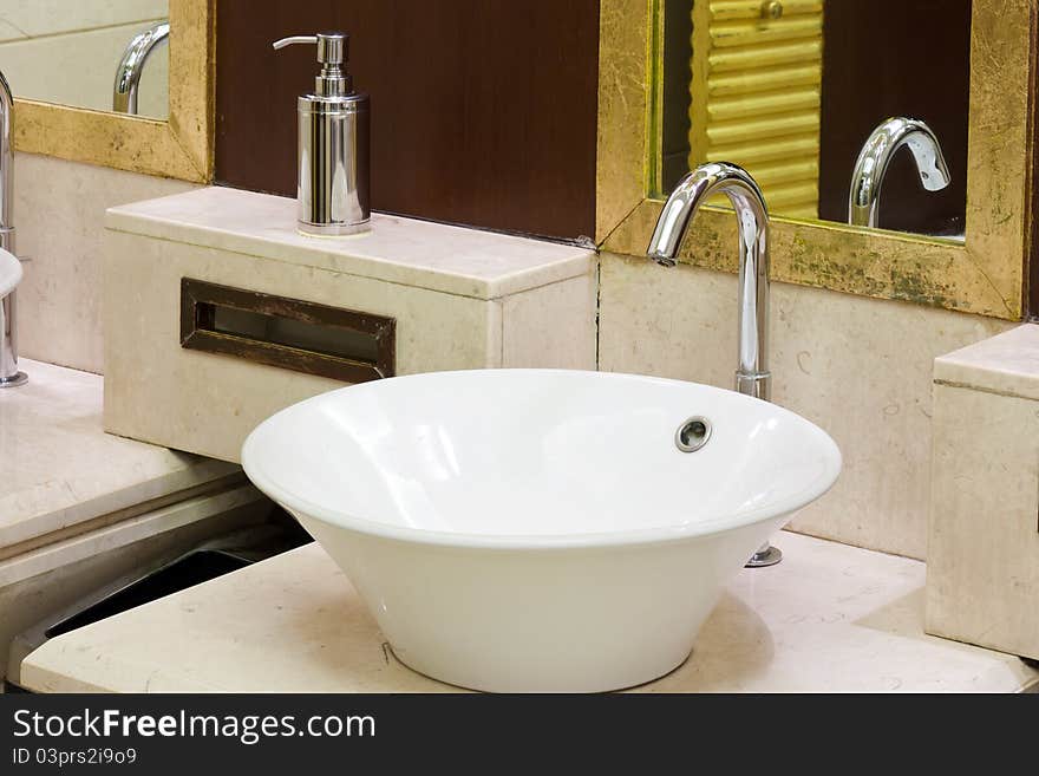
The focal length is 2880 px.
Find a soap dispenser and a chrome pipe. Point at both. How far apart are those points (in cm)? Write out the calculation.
Soap dispenser: at (333, 143), depth: about 236.1 cm
Chrome pipe: at (749, 272), depth: about 218.1 cm
Gap in the image plane: about 34.5 cm
Depth gap = 236.1 - 218.1 = 18.0 cm
Distance = sqrt(gap in the image plane^2 + depth gap^2) = sqrt(34.5^2 + 18.0^2) = 38.9 cm
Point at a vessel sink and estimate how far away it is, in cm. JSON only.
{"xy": [540, 512], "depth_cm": 213.4}
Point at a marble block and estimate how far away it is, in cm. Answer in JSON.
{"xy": [342, 273], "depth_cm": 232.3}
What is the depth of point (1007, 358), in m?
2.06
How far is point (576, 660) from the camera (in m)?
1.96
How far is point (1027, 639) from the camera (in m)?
2.06
